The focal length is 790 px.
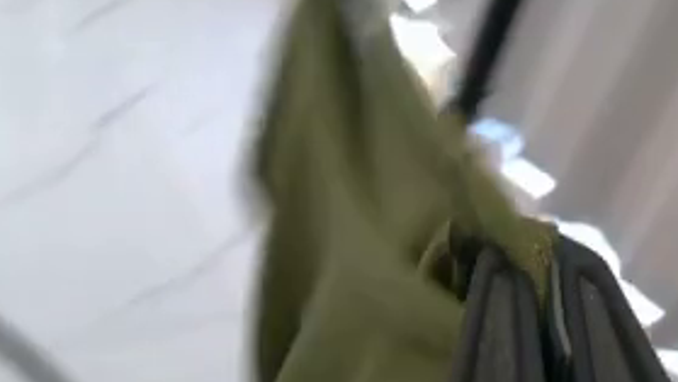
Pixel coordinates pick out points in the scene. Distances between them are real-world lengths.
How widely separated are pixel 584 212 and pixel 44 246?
1111mm

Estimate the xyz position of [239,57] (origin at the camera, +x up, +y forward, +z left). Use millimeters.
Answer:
(318, 2020, 229)

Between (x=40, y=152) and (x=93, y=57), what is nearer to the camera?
(x=40, y=152)

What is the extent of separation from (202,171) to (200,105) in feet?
0.715

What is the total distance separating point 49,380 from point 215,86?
2.816ft

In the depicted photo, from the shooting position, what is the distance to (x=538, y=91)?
1873 millimetres

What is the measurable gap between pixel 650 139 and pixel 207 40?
42.90 inches

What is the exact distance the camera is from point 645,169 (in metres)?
1.602

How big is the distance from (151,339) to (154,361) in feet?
0.151

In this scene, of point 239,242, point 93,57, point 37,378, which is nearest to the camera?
point 37,378

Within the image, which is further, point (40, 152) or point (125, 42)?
point (125, 42)

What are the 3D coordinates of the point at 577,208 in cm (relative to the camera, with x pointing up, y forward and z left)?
(-3.7, 176.6, -55.0)

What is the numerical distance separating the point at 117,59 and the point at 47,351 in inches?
32.24

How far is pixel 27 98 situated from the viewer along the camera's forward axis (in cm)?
176.3

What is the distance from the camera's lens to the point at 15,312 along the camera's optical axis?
1.353m

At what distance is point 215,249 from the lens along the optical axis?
1538mm

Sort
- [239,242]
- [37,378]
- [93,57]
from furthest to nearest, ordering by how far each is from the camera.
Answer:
1. [93,57]
2. [239,242]
3. [37,378]

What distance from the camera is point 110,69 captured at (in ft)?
6.196

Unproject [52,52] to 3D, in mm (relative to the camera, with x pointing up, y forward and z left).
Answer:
(296, 1892, 615)

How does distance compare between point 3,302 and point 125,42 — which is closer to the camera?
point 3,302

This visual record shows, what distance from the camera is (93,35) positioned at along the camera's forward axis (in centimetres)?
196.6

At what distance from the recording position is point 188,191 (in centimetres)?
164.8

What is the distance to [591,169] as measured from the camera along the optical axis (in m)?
1.709
